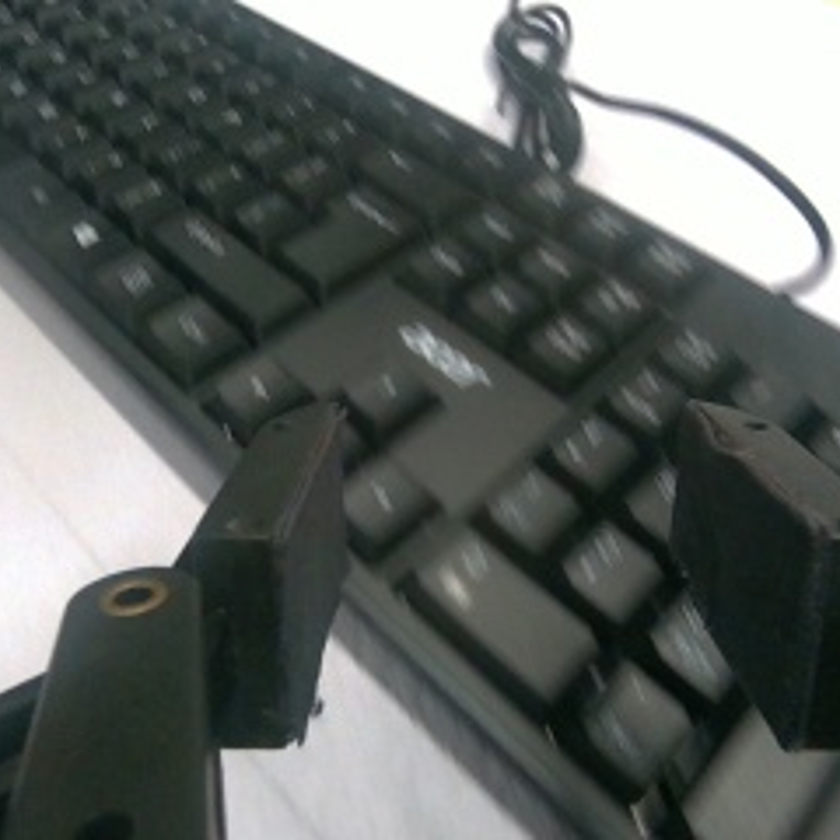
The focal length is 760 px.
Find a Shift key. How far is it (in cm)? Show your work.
Pixel: (530, 642)
Edge pixels: (437, 557), (569, 682)
Apparent size = sqrt((569 - 437)^2 + (682 - 557)^2) = 182 px
True size: about 3.2 cm
Distance from the camera = focal length * true size / apparent size = 760 * 3.2 / 182 = 13.4 cm
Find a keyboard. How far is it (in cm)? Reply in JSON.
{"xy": [302, 250], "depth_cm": 19.0}
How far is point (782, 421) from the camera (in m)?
0.161
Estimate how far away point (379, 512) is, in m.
0.145
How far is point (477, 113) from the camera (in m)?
0.277
